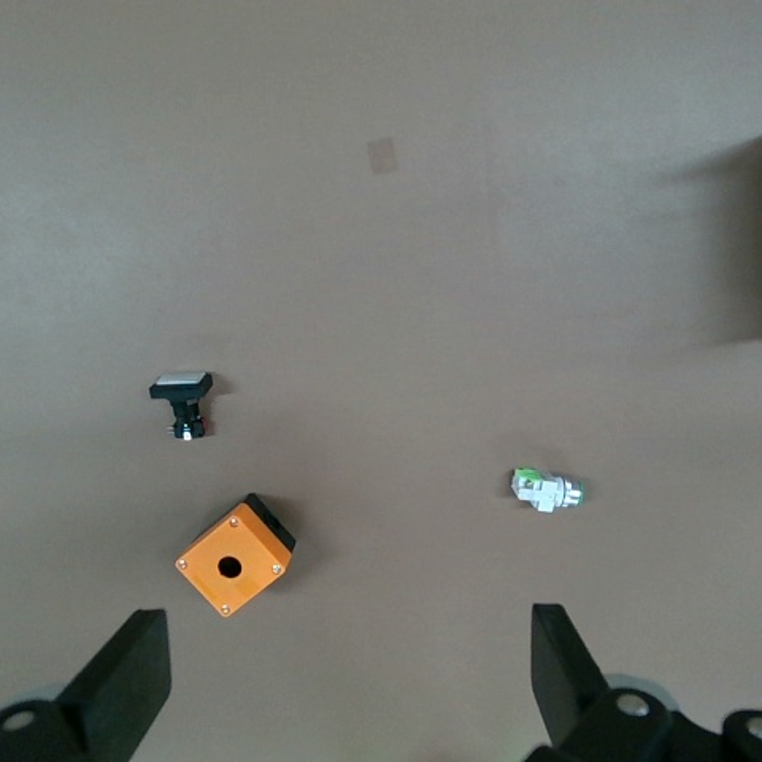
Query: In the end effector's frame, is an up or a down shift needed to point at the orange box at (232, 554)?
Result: down
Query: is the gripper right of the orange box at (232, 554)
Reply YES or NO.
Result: YES
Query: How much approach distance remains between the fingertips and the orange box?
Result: roughly 38.3 centimetres
